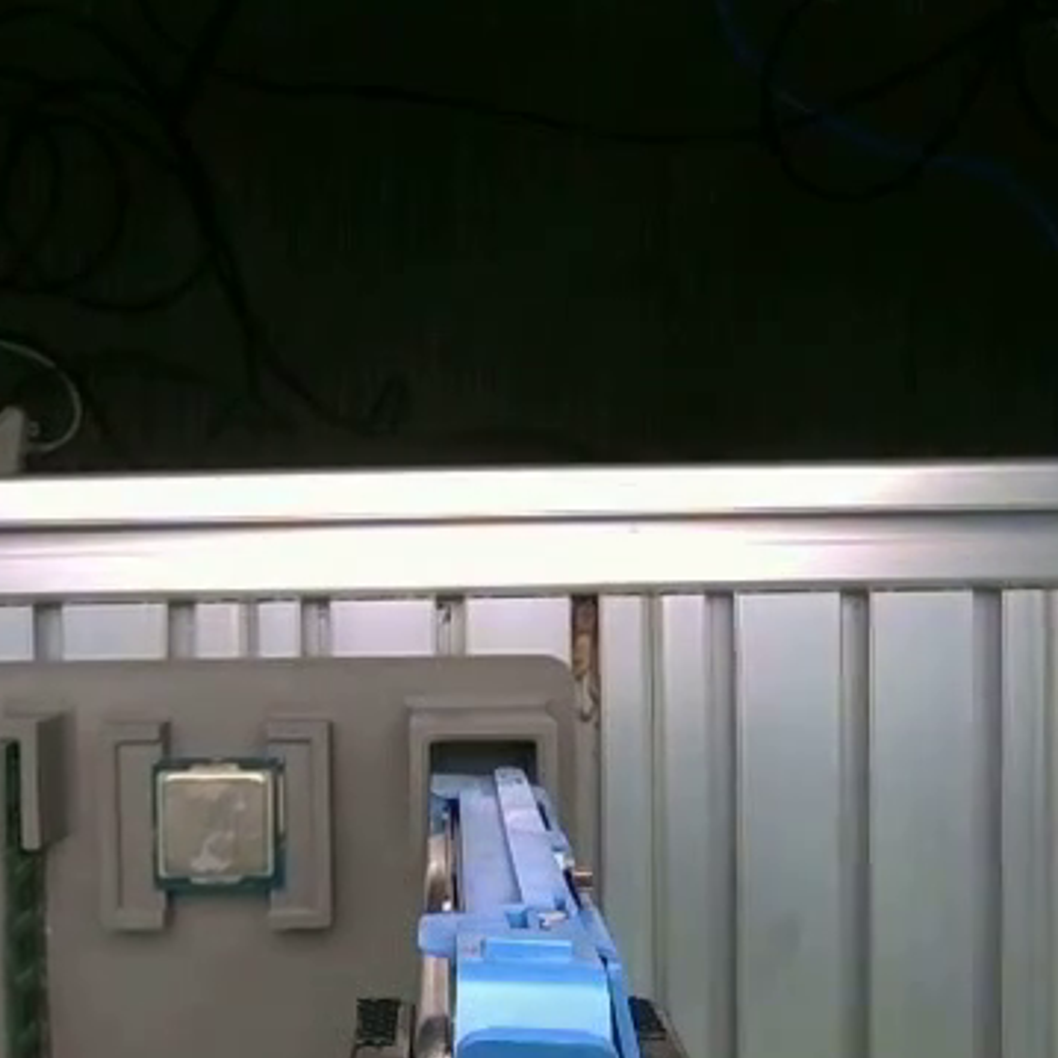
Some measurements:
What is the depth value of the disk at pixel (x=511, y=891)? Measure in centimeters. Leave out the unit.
17.0
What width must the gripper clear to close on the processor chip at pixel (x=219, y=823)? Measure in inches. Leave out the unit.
1.4
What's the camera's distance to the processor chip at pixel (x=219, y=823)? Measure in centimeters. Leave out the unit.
32.5
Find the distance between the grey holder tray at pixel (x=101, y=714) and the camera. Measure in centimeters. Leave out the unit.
33.5
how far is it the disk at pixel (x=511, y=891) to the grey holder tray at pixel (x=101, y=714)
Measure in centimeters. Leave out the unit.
19.8
